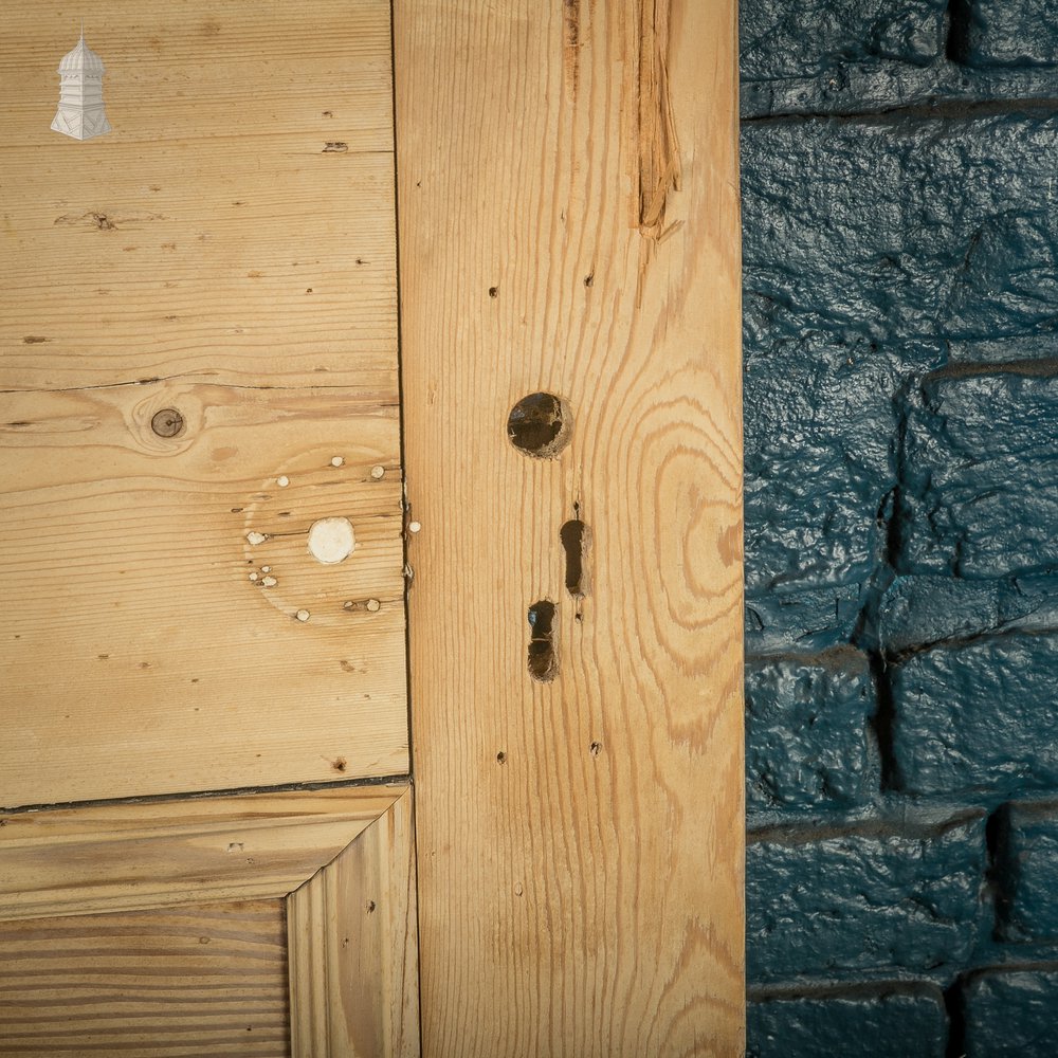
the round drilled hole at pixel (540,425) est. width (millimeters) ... 22
